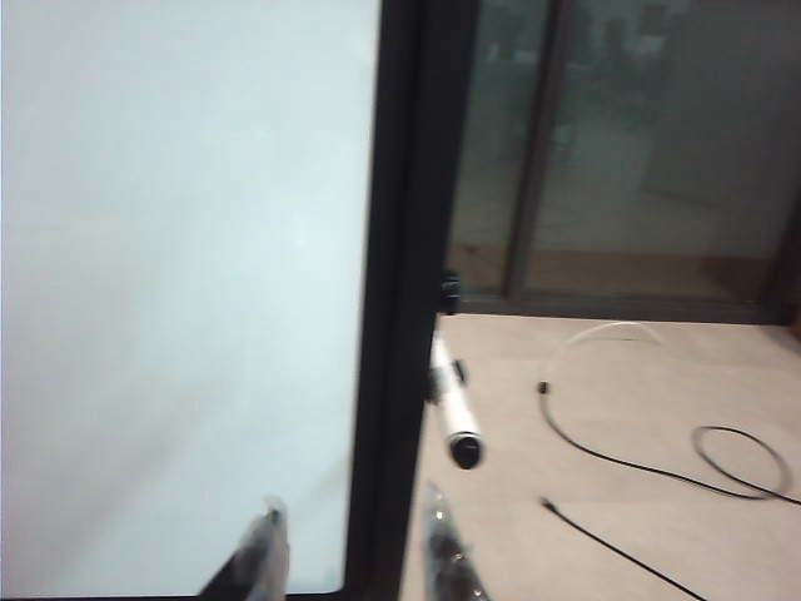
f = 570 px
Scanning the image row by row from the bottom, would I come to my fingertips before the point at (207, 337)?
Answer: Yes.
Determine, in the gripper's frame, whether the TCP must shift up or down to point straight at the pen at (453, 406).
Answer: Go down.
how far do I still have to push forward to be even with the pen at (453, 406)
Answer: The pen at (453, 406): 13.7 cm.
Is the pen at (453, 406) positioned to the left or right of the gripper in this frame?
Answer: I'd say right.
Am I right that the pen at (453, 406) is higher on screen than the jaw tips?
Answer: Yes.
